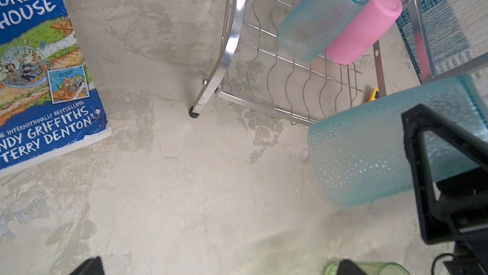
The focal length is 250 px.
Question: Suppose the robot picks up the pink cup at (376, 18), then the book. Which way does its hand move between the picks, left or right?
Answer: Left

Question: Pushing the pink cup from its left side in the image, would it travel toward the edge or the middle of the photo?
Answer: The edge

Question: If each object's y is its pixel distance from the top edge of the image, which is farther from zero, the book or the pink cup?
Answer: The book

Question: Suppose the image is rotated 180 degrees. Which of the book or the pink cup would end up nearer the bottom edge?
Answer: The pink cup

